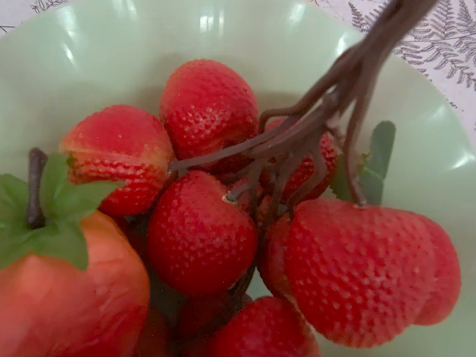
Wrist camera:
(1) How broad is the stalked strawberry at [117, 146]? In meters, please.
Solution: 0.033 m.
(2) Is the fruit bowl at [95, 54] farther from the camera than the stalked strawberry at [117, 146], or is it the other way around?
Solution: The fruit bowl.
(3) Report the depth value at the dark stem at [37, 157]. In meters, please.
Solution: 0.109 m.
